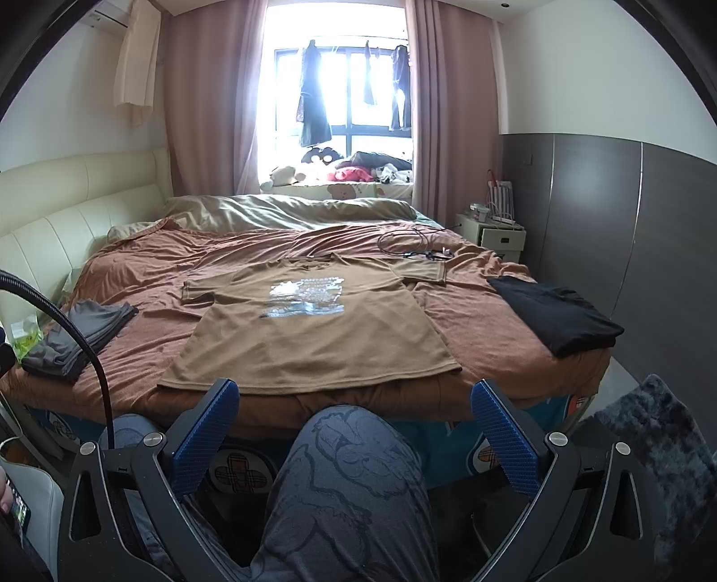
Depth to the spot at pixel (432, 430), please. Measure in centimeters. I'd say 41.9cm.
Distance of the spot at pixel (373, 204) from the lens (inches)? It's about 59.3in away.
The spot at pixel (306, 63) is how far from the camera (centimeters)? Looks like 165.5cm.
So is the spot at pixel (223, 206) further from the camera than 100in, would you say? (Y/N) N.
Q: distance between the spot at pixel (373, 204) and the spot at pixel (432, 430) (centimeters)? approx 132.1cm
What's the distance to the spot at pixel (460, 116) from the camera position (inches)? It's about 66.2in away.
